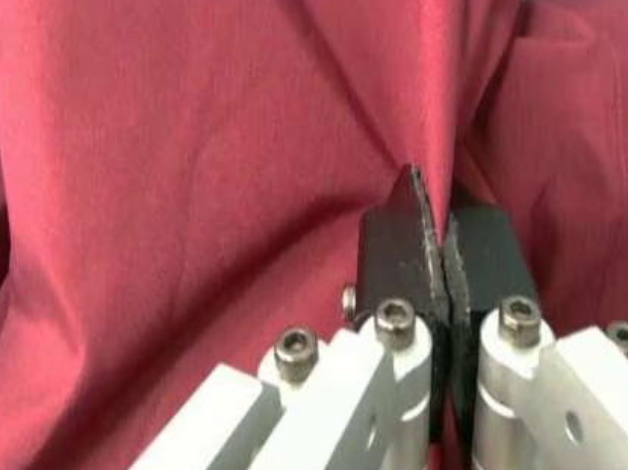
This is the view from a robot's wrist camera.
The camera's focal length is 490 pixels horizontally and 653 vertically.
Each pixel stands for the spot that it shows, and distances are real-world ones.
Straight-line distance, the point at 347,98 to the point at 206,185: four centimetres.
Relative to the camera, the point at 177,150 sits at a depth of fourteen centimetres.
Between the point at 327,160 and the point at 177,150, the distance is four centimetres.
The camera sees the point at 26,17 at a depth of thirteen centimetres.
Straight-line distance, the point at 26,17 to the point at 156,396: eight centimetres.
